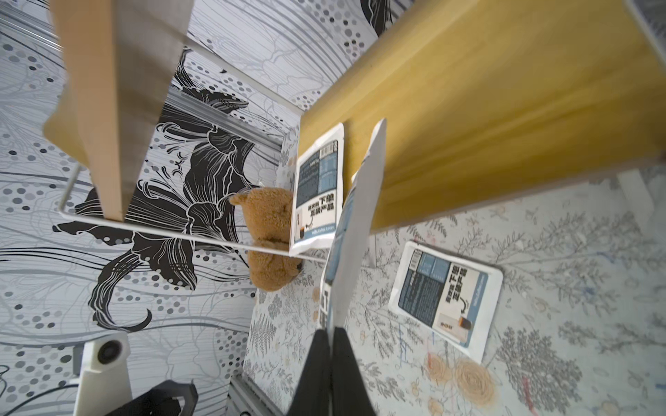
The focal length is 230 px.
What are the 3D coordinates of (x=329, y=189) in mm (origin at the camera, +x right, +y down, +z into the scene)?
(0, -17, 237)

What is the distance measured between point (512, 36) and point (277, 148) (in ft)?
2.695

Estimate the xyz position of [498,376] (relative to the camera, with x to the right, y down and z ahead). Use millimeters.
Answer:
(169, 158, 233)

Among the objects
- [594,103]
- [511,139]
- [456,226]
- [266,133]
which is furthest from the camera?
[266,133]

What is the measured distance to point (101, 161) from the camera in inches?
4.14

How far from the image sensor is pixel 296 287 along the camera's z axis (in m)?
0.555

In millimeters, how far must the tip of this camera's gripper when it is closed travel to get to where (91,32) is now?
114

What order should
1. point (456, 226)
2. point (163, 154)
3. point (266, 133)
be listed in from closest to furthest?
1. point (456, 226)
2. point (163, 154)
3. point (266, 133)

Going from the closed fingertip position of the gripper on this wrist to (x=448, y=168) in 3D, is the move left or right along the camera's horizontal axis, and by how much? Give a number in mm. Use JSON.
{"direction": "right", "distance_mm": 79}

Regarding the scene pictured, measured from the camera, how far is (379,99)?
0.742 feet

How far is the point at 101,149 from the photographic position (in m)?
0.096

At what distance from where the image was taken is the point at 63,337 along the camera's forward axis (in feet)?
1.681

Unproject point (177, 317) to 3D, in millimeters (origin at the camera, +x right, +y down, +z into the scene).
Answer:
(-425, 283, 647)

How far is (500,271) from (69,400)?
0.859 metres

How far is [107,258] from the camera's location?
0.572 metres

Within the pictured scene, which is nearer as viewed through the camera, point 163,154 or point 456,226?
point 456,226

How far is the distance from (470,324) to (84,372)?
40.9 cm

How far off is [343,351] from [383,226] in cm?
12.1

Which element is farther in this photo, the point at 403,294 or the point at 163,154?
the point at 163,154

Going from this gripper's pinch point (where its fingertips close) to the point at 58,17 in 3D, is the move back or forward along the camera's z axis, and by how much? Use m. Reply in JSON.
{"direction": "back", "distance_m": 0.042}

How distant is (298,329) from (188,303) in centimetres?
37.2

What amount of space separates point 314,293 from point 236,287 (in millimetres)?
380

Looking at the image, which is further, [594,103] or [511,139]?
[511,139]

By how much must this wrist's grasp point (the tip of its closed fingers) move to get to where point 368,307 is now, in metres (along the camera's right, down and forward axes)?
(0.063, 0.099, 0.282)

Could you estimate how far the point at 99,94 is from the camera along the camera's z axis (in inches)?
2.79

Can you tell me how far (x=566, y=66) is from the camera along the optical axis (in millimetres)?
119

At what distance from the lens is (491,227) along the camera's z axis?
27.1 cm
